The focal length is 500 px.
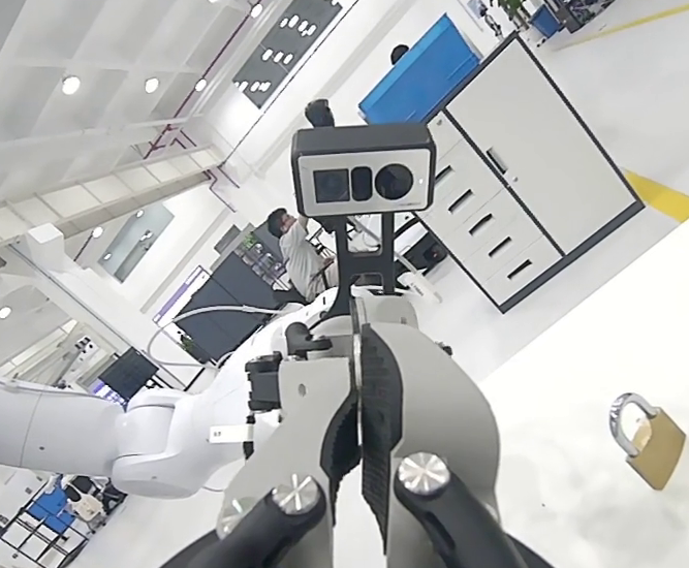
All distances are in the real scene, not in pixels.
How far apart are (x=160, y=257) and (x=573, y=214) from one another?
5892mm

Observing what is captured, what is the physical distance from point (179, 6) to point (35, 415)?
6431mm

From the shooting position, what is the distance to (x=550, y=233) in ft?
7.480

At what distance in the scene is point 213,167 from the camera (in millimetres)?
7270

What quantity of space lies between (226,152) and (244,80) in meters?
0.952

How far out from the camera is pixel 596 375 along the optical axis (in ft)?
1.410

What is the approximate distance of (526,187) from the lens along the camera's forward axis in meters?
2.222

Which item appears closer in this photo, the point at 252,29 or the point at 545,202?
the point at 545,202

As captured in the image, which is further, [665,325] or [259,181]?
[259,181]

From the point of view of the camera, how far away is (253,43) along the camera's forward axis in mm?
6801

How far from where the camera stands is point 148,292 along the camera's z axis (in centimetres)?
682.3

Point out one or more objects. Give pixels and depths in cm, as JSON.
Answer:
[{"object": "brass padlock", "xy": [649, 441], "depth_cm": 29.8}]

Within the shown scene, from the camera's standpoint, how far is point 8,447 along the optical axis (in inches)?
19.59

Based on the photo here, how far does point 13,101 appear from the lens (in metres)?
4.992

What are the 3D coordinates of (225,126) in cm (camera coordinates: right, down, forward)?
(-155.8, -215.5, 721.8)

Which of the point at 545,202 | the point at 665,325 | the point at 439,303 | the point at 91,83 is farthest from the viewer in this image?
the point at 91,83

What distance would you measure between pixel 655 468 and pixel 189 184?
7340 mm

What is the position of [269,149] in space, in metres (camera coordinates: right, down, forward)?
(-0.938, -1.809, 7.064)
